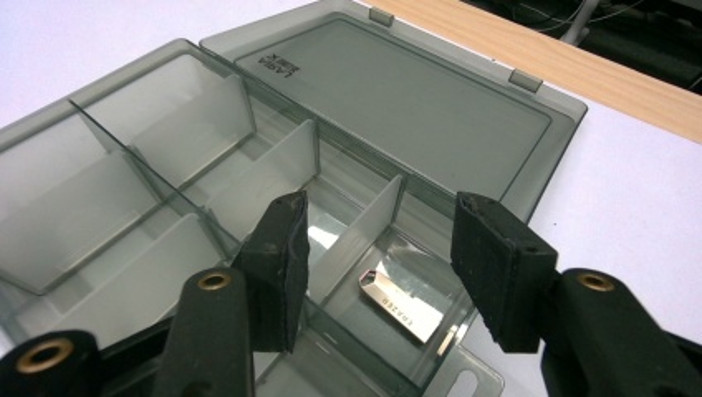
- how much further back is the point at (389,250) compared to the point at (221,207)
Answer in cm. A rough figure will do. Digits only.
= 3
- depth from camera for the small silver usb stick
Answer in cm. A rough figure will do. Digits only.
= 15
